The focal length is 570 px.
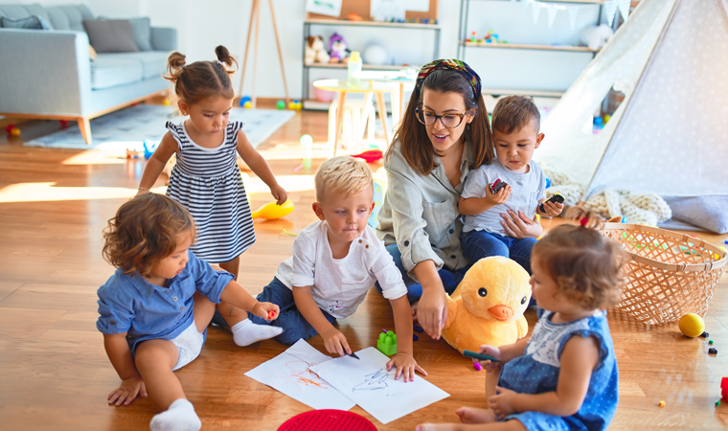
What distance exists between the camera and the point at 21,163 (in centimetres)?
280

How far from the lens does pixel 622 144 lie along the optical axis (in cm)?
238

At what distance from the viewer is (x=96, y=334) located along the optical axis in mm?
1315

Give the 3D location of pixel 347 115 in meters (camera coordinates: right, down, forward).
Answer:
(-0.10, -0.58, 3.31)

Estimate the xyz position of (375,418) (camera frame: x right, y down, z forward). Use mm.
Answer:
(22, 371, 1050)

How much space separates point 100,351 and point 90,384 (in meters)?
0.13

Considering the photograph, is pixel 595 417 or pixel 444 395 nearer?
pixel 595 417

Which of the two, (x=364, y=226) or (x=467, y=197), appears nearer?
(x=364, y=226)

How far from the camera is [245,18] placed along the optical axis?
16.0 ft

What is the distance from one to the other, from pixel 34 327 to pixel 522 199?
1.26 metres

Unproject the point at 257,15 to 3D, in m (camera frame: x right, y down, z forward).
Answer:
(-0.85, -1.59, 4.55)

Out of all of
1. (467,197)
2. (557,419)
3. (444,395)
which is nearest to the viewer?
(557,419)

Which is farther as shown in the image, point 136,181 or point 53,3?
point 53,3

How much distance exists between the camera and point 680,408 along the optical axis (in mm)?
1123

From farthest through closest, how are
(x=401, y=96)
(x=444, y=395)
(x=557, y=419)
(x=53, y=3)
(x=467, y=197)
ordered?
(x=53, y=3) > (x=401, y=96) > (x=467, y=197) > (x=444, y=395) > (x=557, y=419)

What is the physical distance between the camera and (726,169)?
2.32 metres

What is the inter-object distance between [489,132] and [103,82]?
271 centimetres

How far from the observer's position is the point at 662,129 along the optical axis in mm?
2348

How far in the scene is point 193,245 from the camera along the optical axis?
57.1 inches

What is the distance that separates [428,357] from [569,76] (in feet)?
13.8

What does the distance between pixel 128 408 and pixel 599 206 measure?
6.21 ft

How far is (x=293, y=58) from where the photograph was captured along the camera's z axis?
16.5 ft

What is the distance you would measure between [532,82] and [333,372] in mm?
4270
